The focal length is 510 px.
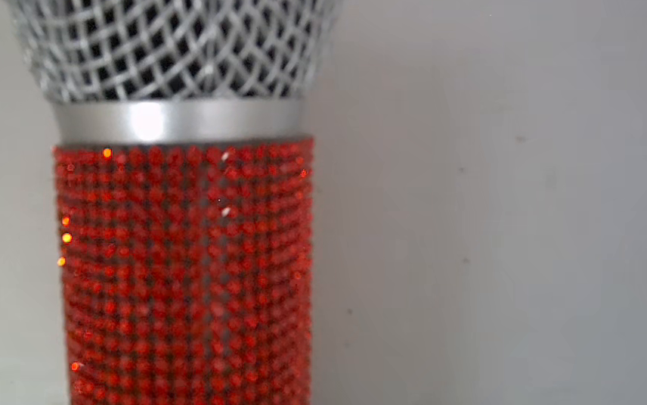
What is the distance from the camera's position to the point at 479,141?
0.104 meters

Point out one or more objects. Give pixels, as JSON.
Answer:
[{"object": "microphone", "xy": [183, 253]}]

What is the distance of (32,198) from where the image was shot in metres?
0.096

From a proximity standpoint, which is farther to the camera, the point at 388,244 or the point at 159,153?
the point at 388,244

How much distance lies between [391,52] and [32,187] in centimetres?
7.6

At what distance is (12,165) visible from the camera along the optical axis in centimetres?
9.5

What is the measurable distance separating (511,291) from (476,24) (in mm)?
46

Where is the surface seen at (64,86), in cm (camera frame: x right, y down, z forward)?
(-3.3, -1.4, 5.8)

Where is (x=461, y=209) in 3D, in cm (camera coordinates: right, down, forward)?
(2.4, 0.1, 10.5)

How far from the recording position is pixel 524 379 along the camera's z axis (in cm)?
11.1

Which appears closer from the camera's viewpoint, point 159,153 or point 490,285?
point 159,153

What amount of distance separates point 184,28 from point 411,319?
0.230 ft

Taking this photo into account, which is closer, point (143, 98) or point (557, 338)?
point (143, 98)

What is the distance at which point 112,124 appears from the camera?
0.059 metres

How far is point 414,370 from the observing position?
0.107 m

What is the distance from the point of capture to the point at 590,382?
11.2 cm

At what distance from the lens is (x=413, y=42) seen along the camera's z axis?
10.0cm
